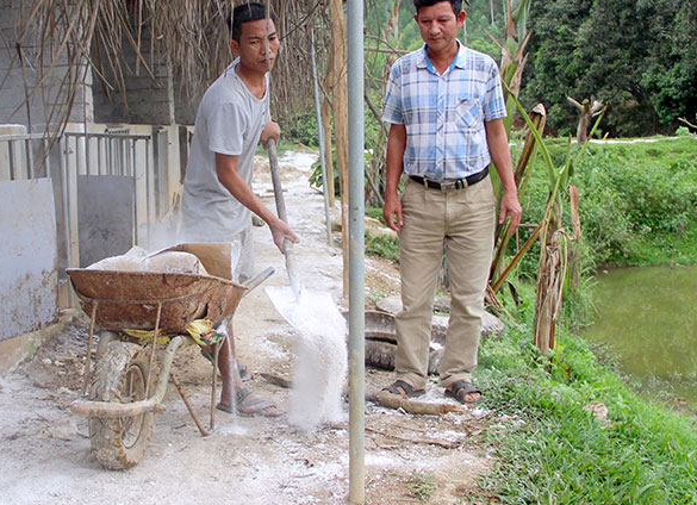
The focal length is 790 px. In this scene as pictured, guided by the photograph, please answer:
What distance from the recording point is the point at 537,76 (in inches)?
1101

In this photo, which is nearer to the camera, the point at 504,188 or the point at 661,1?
the point at 504,188

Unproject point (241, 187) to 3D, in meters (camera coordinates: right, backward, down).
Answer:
(-0.47, -3.43, -0.28)

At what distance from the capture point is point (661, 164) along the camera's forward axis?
1542cm

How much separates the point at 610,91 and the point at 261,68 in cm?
2348

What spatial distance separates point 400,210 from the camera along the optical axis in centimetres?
401

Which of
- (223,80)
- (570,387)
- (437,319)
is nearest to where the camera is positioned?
(223,80)

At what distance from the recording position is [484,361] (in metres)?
4.77

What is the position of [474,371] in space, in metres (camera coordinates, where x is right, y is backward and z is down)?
(0.71, -4.55, 0.67)

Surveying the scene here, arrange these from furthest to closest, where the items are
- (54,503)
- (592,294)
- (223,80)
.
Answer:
(592,294) → (223,80) → (54,503)

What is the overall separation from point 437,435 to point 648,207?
11482mm

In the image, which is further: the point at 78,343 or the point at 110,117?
the point at 110,117

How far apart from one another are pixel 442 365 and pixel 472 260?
0.60 m

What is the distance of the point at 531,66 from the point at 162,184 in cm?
2493

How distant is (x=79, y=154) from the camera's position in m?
5.06

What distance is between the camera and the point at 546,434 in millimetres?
3773

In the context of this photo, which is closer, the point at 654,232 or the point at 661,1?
the point at 654,232

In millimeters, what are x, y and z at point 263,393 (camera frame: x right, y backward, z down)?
(-443, -4145, 737)

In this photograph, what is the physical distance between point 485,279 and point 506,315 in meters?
1.73

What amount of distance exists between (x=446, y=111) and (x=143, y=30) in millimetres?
4772

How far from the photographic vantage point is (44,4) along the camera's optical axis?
2524 mm

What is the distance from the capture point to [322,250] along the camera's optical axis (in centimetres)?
854

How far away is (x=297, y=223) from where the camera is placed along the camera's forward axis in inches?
401
